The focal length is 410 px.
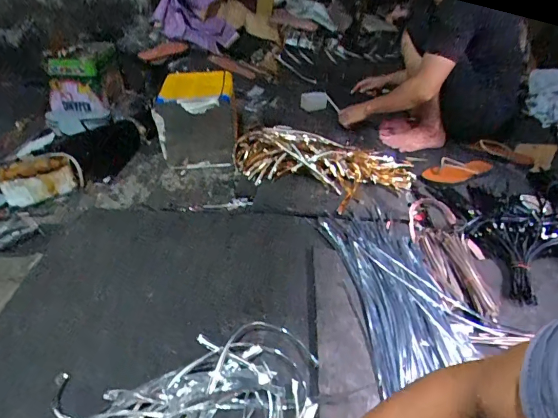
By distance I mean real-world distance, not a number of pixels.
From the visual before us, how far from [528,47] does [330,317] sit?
123.6 cm

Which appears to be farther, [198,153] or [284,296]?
[198,153]

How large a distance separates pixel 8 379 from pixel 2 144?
42.69 inches

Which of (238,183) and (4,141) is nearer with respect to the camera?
(238,183)

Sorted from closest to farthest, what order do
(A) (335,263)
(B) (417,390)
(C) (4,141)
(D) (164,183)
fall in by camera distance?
(B) (417,390) → (A) (335,263) → (D) (164,183) → (C) (4,141)

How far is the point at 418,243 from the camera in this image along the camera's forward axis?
103.9cm

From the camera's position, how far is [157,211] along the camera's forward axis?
1174 millimetres

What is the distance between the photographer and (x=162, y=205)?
1199mm

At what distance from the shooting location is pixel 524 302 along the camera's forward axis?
87.2 cm

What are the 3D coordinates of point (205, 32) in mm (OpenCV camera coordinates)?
(-396, -958, 2203)

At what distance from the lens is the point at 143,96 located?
1774 millimetres

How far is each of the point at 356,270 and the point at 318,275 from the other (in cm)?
9.6

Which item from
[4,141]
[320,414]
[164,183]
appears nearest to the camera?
[320,414]

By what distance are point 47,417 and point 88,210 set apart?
2.120 ft

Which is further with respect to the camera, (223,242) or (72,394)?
(223,242)

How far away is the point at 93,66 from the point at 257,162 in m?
0.863

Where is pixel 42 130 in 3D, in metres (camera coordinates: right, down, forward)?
(-0.893, -0.295, 1.534)

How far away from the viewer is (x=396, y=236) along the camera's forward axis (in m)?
1.047

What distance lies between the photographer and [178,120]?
1.311 meters

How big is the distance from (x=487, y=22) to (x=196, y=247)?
3.053 feet

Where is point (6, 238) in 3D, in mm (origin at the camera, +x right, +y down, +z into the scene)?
(-680, 75, 1016)

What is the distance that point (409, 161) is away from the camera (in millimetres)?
1335

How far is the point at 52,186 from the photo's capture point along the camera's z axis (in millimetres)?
1206
